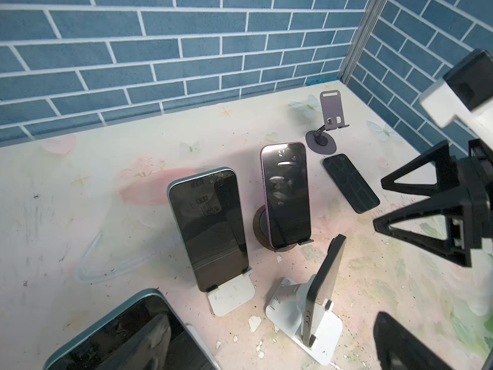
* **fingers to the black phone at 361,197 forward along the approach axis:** 13.7 inches
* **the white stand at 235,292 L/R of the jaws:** Left
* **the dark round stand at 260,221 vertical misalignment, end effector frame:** Down: 4.6 inches
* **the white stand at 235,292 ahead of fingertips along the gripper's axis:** 6.0 inches
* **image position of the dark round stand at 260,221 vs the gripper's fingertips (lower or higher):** Higher
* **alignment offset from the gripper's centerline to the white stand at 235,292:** Left: 2.1 inches / down: 6.6 inches
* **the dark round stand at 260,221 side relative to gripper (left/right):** Left
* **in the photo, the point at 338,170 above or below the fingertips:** Above
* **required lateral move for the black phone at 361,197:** Right
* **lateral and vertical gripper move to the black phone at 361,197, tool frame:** Right: 7.9 inches / down: 4.6 inches
